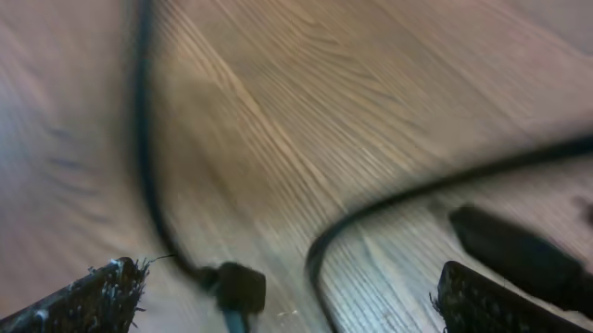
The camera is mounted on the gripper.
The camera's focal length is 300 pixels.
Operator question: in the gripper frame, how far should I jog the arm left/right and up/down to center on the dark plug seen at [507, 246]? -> 182 mm to the right and 98 mm down.
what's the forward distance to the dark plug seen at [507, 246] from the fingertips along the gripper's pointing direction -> 133 mm.
